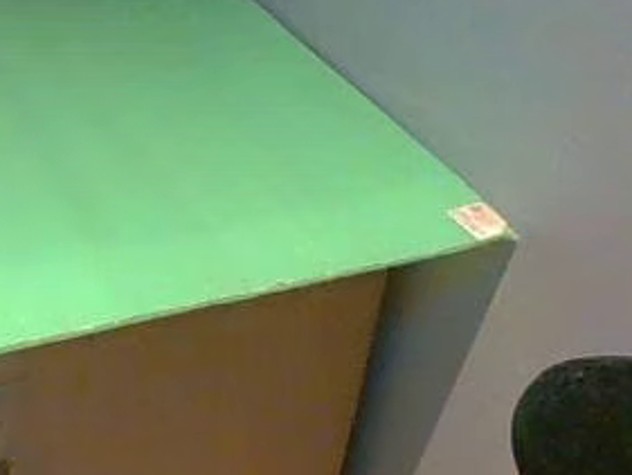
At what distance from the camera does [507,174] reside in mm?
487

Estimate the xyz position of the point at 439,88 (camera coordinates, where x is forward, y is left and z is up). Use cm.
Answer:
(52.9, -6.6, 8.0)

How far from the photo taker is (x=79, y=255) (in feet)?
1.415

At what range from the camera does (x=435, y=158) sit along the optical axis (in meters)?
0.540

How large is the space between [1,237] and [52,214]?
0.031 m

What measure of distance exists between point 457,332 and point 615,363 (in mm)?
460

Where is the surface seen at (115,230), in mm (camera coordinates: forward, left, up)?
(450, 100, 3)

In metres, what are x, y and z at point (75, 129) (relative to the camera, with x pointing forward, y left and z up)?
(0.532, 0.142, 0.063)

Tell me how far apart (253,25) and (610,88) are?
32.6 centimetres

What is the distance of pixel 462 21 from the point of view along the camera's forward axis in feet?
1.646

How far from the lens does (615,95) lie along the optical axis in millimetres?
418

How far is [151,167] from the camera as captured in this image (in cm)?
50.4

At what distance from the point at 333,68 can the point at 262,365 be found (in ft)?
0.727

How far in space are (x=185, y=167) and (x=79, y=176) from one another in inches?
2.31

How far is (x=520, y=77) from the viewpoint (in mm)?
468

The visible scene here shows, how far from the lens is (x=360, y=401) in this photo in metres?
0.678

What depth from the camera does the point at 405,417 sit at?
2.050ft
